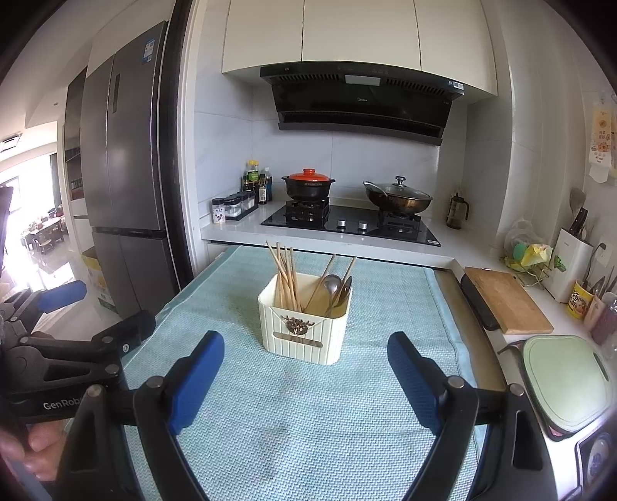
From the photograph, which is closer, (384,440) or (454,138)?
(384,440)

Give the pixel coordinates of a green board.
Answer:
[563,382]

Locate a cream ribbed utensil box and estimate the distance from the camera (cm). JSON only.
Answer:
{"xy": [305, 332], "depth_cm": 39.4}

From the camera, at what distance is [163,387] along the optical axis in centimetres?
7.3

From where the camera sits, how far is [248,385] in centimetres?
37.6

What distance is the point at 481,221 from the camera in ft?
2.78

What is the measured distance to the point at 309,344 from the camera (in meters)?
0.41

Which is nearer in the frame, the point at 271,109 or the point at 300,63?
the point at 300,63

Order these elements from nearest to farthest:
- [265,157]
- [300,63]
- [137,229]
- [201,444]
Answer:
1. [201,444]
2. [300,63]
3. [137,229]
4. [265,157]

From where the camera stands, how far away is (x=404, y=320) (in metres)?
0.54

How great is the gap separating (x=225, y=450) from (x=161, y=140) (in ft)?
3.20

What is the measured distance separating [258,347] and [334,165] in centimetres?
108.2

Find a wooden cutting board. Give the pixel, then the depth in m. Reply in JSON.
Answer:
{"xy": [505, 301], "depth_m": 0.461}

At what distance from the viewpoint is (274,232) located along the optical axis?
88.4 centimetres

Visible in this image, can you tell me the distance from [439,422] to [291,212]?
1.03 m

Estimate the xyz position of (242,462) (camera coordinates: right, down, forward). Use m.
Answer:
(-0.089, 0.280, 0.243)

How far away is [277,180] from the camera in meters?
1.32

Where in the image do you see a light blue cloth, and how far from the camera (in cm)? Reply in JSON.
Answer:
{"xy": [293, 416], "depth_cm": 32.6}

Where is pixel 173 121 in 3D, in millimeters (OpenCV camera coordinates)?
(-487, -539, 657)

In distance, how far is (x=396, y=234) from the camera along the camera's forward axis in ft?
2.94

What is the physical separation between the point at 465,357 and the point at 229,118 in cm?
127.9
